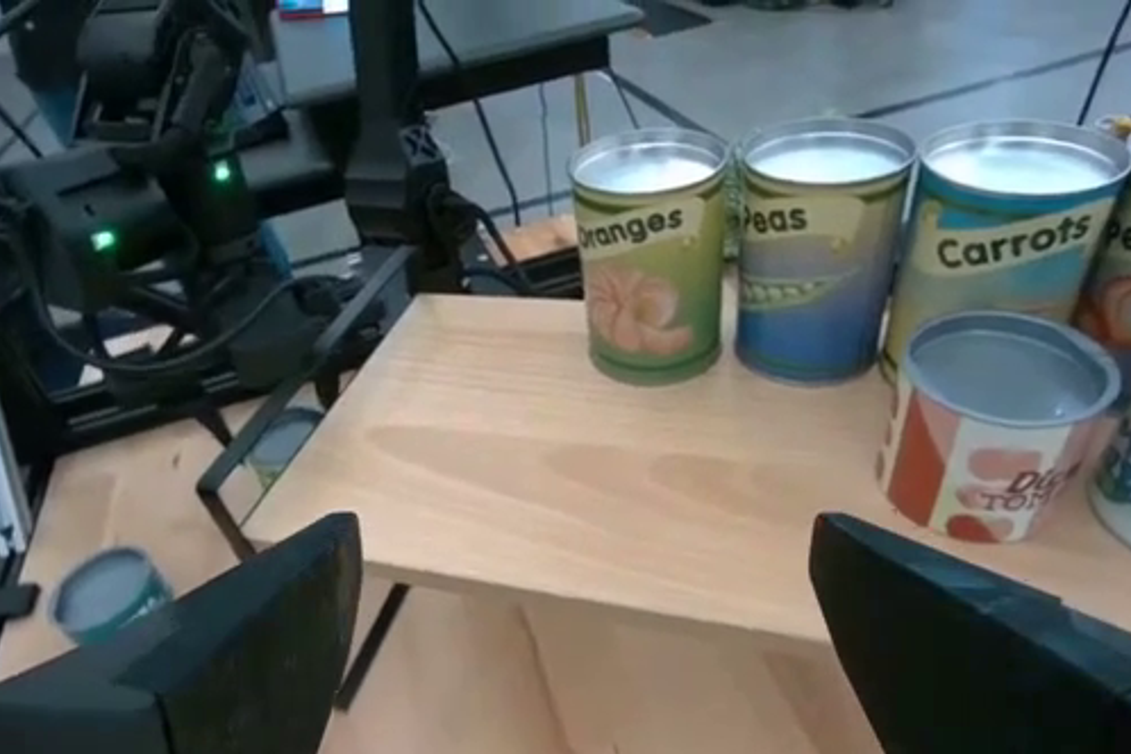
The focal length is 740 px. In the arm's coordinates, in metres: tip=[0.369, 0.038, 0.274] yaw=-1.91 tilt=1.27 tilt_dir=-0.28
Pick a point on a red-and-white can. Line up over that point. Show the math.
Red-and-white can: at (989, 432)
Going straight down, the gripper lands: below the image
Error right in the image ~ 0.121 m
Error up in the image ~ 0.103 m
Image right, in the arm's axes = (cos(yaw), sin(yaw)) = (cos(-1.91), sin(-1.91)) = (-0.333, -0.943)
Image up, in the arm's axes = (-sin(yaw), cos(yaw)) = (0.943, -0.333)
Move = error right * image right + error up * image up = 0.121 * (-0.333, -0.943) + 0.103 * (0.943, -0.333) = (0.057, -0.148) m
Goal = tip + move = (0.369, 0.038) + (0.057, -0.148) = (0.426, -0.110) m
Distance to move = sqrt(0.057**2 + (-0.148)**2) = 0.159 m
Already lined up (within 0.02 m)? 0.159 >= 0.02, so no
